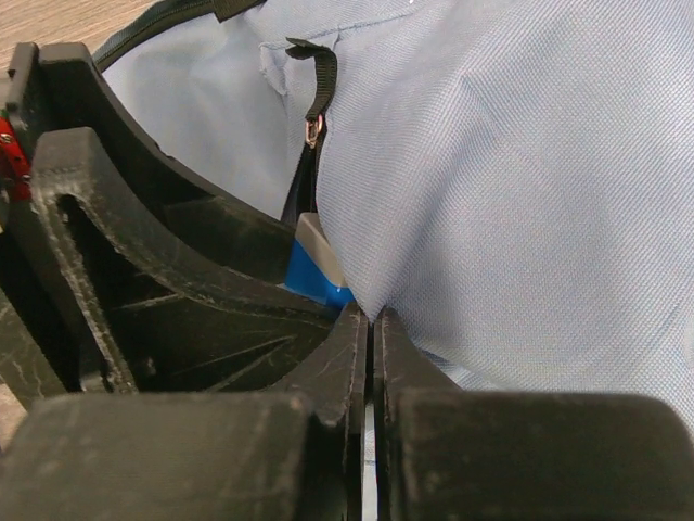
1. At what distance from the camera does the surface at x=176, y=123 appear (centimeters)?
Roughly 27.7 cm from the viewpoint.
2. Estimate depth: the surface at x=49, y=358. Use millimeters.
The surface at x=49, y=358 sits about 114 mm away.
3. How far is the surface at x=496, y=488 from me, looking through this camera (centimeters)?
3.0 cm, roughly.
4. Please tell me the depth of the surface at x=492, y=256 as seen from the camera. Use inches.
The depth is 5.4 in.
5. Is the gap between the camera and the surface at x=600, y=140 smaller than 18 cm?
yes
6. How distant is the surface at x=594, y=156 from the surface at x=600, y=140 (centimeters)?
~0.5 cm
